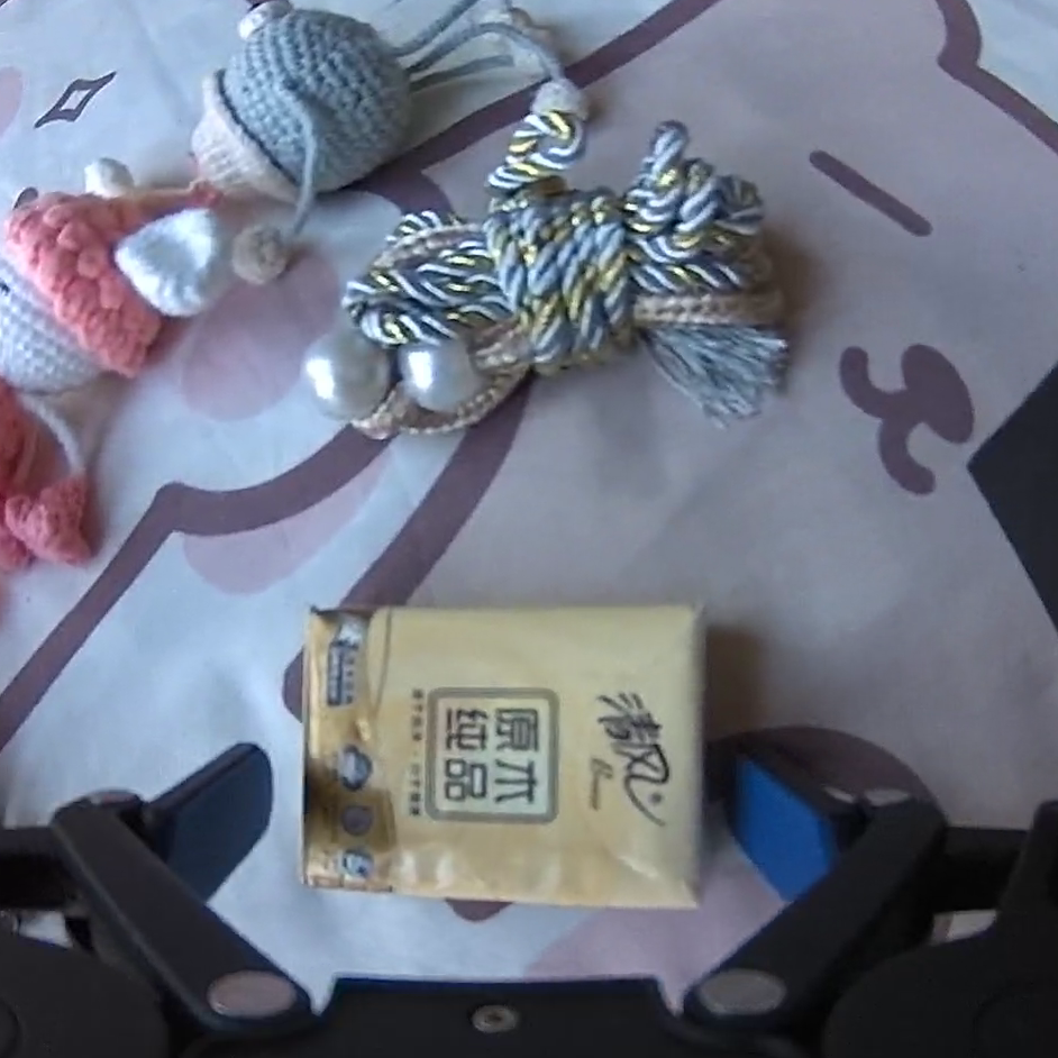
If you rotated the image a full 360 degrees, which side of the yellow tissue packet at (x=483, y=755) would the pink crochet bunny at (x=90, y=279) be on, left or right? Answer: Left
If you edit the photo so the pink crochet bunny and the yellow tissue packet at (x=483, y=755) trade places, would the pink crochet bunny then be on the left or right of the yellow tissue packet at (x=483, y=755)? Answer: Right
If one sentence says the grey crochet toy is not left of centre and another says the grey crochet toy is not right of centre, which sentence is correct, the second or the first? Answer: The second
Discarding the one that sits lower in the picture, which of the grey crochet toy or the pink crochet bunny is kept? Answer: The grey crochet toy
